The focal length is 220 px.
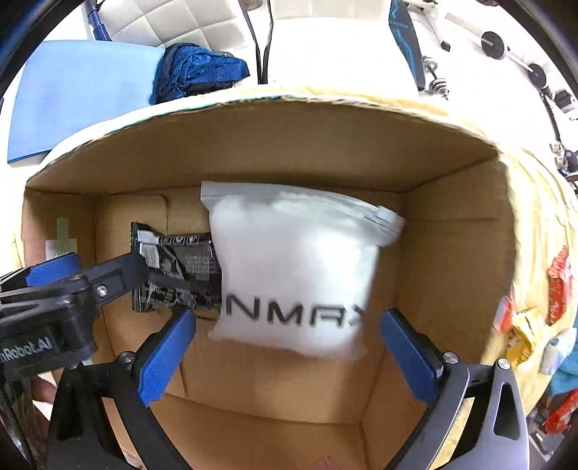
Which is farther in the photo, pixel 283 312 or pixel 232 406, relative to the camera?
pixel 232 406

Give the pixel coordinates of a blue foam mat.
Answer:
(83, 94)

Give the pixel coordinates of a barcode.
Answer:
(150, 255)

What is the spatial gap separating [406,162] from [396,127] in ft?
0.119

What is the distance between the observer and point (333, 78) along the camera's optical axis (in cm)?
43.4

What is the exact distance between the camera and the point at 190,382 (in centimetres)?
18.7

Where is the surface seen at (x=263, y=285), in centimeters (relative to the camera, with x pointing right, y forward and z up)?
(-1.2, 11.3, -2.1)

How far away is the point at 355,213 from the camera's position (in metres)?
0.115

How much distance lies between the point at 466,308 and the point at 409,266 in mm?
66

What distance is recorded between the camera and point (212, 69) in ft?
1.351

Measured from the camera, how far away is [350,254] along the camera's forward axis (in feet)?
0.368

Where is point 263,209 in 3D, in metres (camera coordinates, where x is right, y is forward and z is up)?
(-0.012, 0.118, 0.019)

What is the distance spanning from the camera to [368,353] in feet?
0.550

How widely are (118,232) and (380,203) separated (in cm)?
24.0

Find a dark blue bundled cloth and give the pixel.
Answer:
(195, 69)

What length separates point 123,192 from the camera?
0.167 meters

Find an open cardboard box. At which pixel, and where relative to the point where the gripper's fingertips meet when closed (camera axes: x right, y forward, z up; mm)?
[452,253], offset (93, -28, 32)

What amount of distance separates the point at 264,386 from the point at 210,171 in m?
0.188

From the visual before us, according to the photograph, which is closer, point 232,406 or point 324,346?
point 324,346

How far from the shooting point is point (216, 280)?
149 mm

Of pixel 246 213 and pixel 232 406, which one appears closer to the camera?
pixel 246 213
